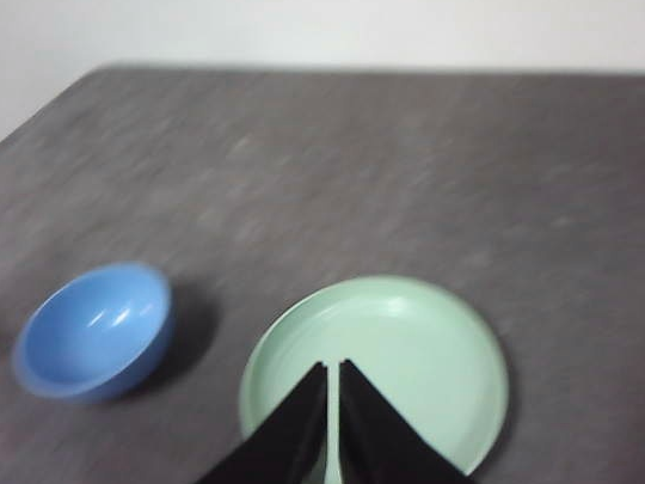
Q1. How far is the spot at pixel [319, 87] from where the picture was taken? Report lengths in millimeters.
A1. The depth is 775 mm.

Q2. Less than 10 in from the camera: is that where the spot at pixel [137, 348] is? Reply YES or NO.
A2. NO

